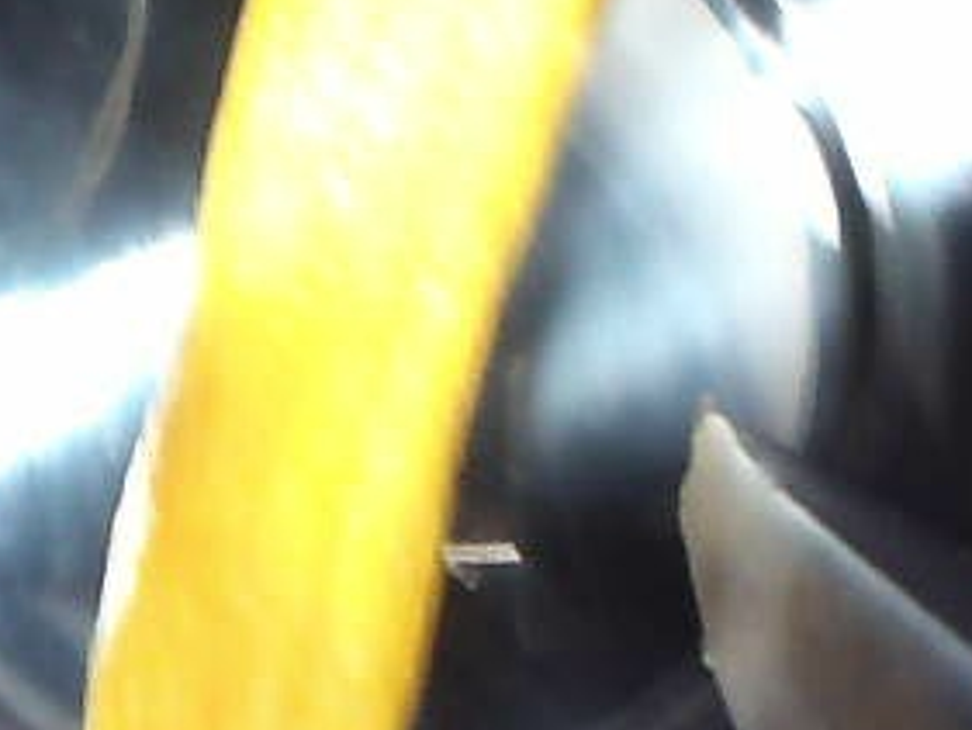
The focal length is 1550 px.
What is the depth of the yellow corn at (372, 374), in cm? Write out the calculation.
Real size ≈ 2.9 cm
Edge pixels: (188, 330), (477, 400)
Size in pixels = sqrt((477 - 188)^2 + (400 - 330)^2) = 297 px
Distance = focal length * real size / size in pixels = 1550 * 2.9 / 297 = 15.1 cm
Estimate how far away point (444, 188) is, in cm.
15.1
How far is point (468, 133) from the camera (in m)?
0.15
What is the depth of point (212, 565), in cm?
15.1
